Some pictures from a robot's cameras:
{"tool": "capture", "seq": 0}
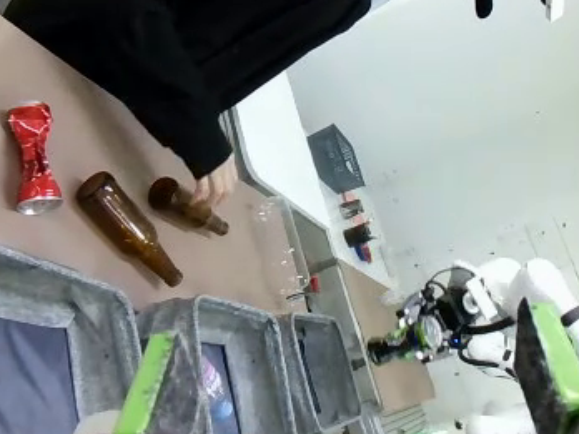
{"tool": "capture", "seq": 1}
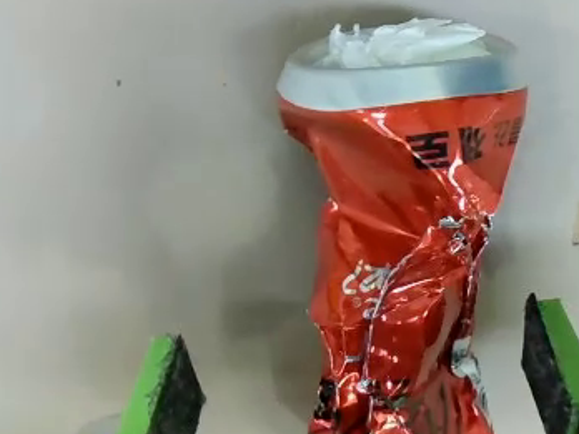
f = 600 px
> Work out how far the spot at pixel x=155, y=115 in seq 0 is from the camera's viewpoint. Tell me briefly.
About 33.0 in.
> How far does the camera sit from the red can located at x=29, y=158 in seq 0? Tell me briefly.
Roughly 24.2 in.
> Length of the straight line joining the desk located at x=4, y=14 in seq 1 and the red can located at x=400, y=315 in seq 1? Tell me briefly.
About 4.7 in.
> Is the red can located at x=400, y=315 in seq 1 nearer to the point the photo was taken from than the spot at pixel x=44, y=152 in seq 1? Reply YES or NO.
YES.
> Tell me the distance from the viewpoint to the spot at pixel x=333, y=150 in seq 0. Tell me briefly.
I'd estimate 92.2 in.
